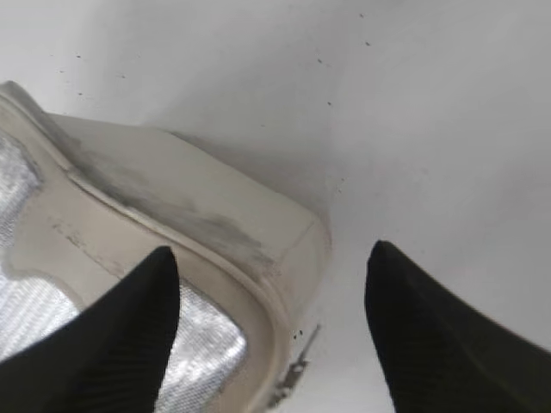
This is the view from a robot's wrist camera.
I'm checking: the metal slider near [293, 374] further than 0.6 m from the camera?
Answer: No.
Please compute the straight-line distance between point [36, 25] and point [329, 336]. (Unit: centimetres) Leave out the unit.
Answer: 31.1
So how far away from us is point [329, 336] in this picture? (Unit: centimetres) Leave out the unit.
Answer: 28.1
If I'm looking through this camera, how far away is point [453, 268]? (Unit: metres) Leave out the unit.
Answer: 0.258
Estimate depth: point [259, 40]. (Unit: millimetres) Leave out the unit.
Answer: 277
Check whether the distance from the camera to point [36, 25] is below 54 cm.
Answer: Yes.
